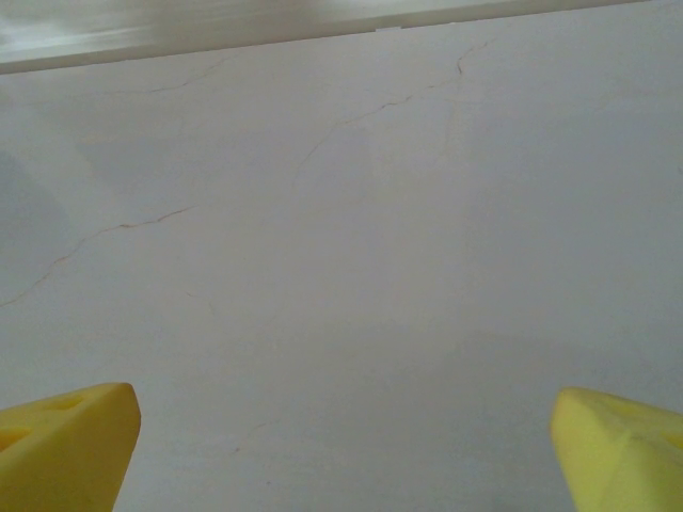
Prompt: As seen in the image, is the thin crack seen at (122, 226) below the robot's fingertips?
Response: No

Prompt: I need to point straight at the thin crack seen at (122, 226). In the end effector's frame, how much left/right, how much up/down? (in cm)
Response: Left 13.8 centimeters; down 2.8 centimeters

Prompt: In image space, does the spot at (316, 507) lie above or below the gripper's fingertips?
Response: Below

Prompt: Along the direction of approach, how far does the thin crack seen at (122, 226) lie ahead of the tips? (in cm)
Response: About 17.0 centimeters

